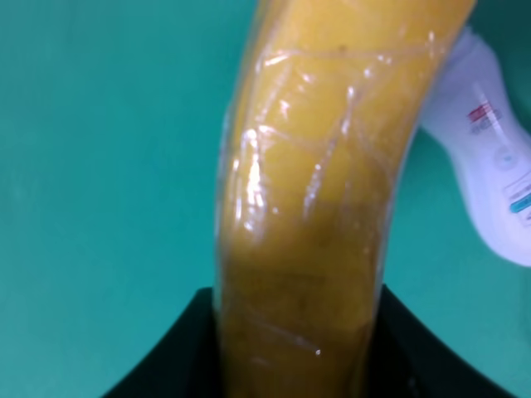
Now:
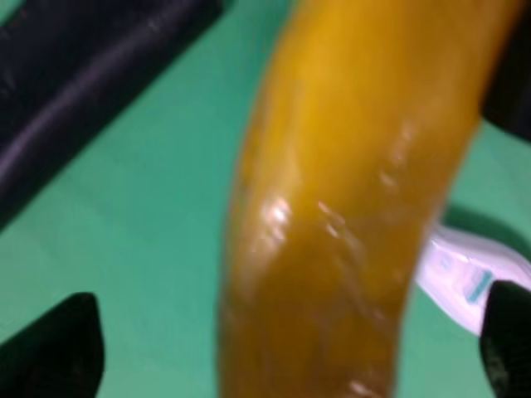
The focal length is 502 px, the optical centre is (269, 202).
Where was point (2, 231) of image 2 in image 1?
out of view
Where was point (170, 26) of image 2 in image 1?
out of view
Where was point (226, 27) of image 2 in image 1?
out of view
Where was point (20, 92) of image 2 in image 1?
out of view
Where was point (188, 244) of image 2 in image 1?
[227, 41]
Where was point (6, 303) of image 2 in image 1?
out of view
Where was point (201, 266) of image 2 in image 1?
[231, 75]
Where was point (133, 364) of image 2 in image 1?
[110, 159]
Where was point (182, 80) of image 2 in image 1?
out of view
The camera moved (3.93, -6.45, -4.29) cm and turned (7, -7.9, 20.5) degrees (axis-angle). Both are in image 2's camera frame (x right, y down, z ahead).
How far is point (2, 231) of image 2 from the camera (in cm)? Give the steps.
Match in image 1: out of view, so can't triangulate
Depth: about 28.3 cm
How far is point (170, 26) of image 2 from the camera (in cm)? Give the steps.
Match in image 1: out of view, so can't triangulate
Depth: about 24.2 cm
